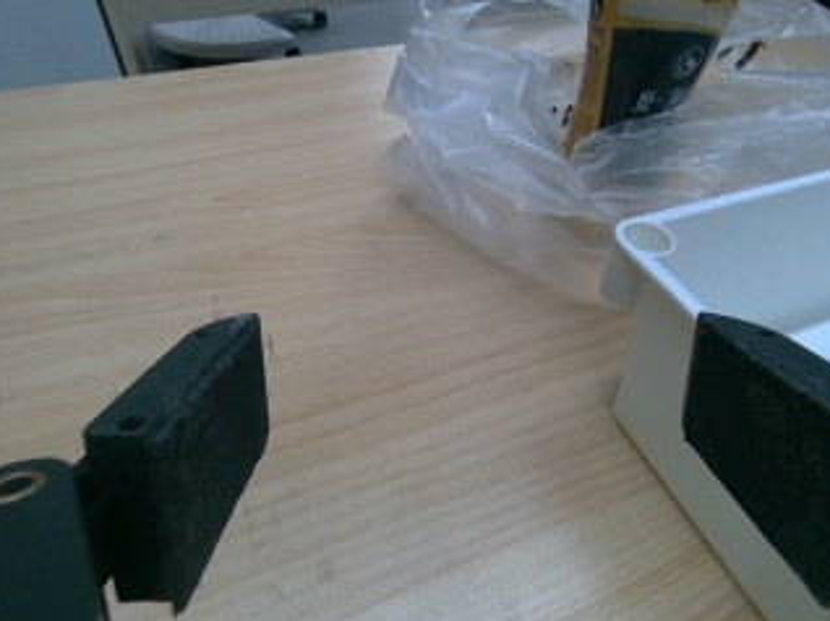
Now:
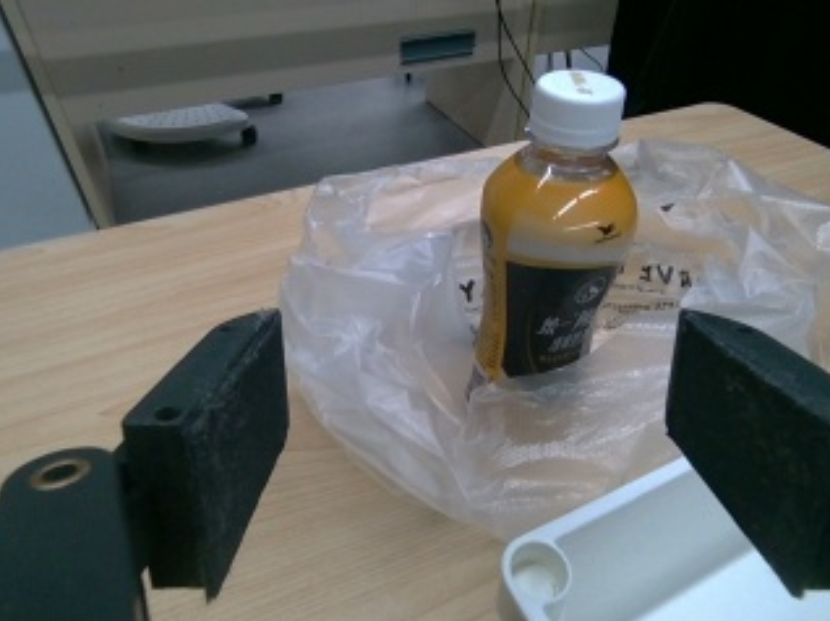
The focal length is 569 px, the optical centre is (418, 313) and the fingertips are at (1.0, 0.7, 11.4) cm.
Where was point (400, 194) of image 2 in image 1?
[492, 26]
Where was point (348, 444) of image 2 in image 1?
[466, 176]
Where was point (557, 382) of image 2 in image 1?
[657, 126]
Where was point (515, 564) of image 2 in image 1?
[626, 234]
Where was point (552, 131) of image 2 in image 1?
out of view
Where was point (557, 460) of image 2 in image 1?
[659, 177]
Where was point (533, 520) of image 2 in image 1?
[639, 211]
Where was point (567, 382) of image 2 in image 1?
[667, 125]
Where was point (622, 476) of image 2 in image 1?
[719, 188]
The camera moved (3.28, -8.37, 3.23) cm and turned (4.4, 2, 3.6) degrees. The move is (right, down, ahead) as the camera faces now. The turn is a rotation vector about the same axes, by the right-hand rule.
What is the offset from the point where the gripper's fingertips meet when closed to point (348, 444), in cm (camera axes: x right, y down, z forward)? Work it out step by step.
Same point in image 1: (466, 176)
Lens distortion: small
Without the rotation = (466, 176) rotated by (-4.4, -2, -3.6) degrees = (438, 220)
Shift in y = 220 − 444 = -224 px
Pixels from centre = 220 − 313 = -93 px
Depth = (focal length × move down − pixels from centre × move ahead) ÷ shift = (569 × (-8.37) − (-93) × 3.23) ÷ (-224) = (-4762.53 − (-300.39)) ÷ (-224) = -4462.14 ÷ (-224) = 19.9 cm
Right of the camera = (x − centre x) × depth ÷ focal length = (348 − 418) × 19.9 ÷ 569 = -2.4 cm
Down from the camera = (y − centre y) × depth ÷ focal length = (444 − 313) × 19.9 ÷ 569 = 4.6 cm
Offset = (right, down, depth) − fingertips = (-2.4, 4.6, 19.9) − (1.0, 0.7, 11.4) = (-3.4, 3.9, 8.5) cm
Is that point where the fingertips would close? no
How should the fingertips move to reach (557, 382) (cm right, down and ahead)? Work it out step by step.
Same point in image 1: (657, 126)
Lens distortion: small
Without the rotation = (657, 126) rotated by (-4.4, -2, -3.6) degrees = (619, 162)
Shift in y = 162 − 382 = -220 px
Pixels from centre = 162 − 313 = -151 px
Depth = (focal length × move down − pixels from centre × move ahead) ÷ shift = (569 × (-8.37) − (-151) × 3.23) ÷ (-220) = (-4762.53 − (-487.73)) ÷ (-220) = -4274.8 ÷ (-220) = 19.4 cm
Right of the camera = (x − centre x) × depth ÷ focal length = (557 − 418) × 19.4 ÷ 569 = 4.7 cm
Down from the camera = (y − centre y) × depth ÷ focal length = (382 − 313) × 19.4 ÷ 569 = 2.4 cm
Offset = (right, down, depth) − fingertips = (4.7, 2.4, 19.4) − (1.0, 0.7, 11.4) = (3.7, 1.7, 8.0) cm
Is that point where the fingertips would close? no
